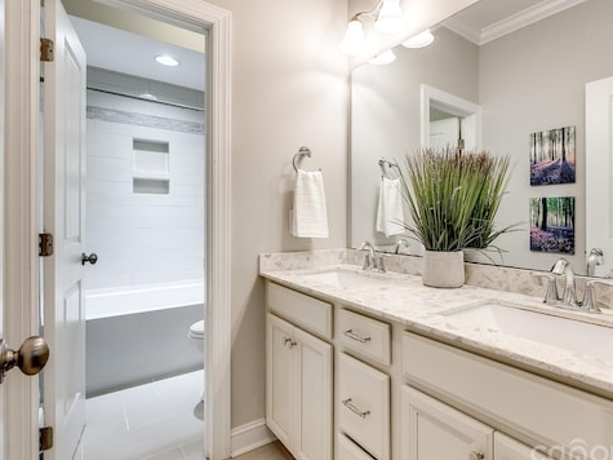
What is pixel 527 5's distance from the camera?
1.17 metres

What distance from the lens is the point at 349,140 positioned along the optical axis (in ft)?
6.74

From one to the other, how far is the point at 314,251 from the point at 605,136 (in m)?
1.38

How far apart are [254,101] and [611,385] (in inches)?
66.7

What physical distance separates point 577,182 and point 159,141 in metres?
3.48

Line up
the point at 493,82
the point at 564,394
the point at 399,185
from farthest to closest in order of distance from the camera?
the point at 399,185 → the point at 493,82 → the point at 564,394

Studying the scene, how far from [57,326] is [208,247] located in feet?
2.05

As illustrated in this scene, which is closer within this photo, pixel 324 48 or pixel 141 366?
pixel 324 48

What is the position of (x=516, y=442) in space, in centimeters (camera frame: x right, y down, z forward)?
(45, 45, 73)

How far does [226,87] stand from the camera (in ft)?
5.51

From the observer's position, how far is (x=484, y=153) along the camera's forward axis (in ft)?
4.32

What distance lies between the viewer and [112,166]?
339cm

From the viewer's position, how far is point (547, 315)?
1030 mm

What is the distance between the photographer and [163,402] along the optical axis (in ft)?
7.47

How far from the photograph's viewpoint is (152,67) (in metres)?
3.15

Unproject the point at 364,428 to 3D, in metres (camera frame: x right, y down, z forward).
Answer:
(0.19, 0.63, 1.16)

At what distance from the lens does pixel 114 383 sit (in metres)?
2.47

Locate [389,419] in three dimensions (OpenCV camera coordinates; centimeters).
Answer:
(25, 56, 107)

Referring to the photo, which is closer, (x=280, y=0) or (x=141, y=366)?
(x=280, y=0)

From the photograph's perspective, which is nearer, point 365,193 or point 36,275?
point 36,275

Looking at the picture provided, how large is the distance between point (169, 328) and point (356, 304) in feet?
6.36

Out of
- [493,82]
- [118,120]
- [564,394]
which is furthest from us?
[118,120]

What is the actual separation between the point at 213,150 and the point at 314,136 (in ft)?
1.85
